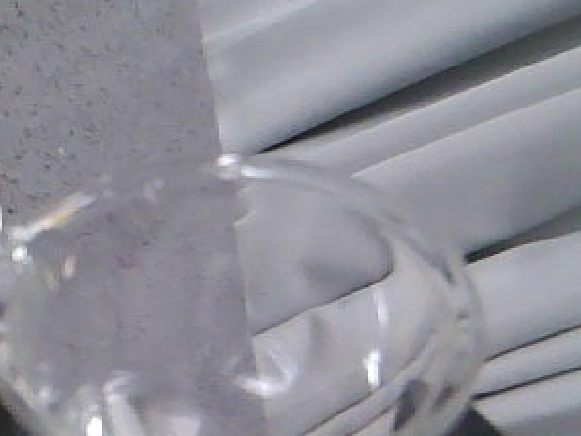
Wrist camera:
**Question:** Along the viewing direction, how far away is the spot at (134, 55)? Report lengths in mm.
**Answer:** 600 mm.

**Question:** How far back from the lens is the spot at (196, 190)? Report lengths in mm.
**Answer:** 108 mm.

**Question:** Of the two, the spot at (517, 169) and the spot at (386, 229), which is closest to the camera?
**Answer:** The spot at (386, 229).

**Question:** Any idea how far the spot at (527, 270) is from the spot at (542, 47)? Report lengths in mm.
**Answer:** 151 mm.

